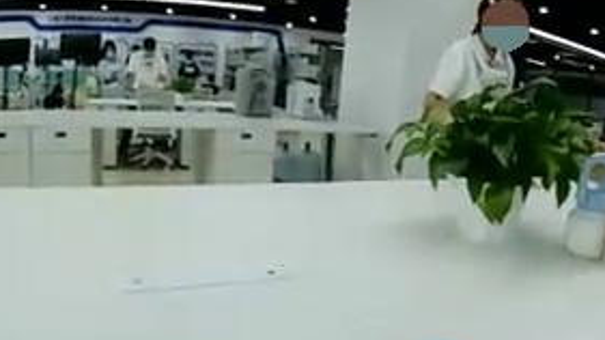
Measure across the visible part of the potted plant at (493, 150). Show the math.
Real span ≈ 21.7 cm
Edge pixels: (472, 98), (516, 203)
Span in the image = sqrt((516 - 472)^2 + (203 - 98)^2) = 114 px
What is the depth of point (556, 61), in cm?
482.9
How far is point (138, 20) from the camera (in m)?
4.771
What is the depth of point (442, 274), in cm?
70.3
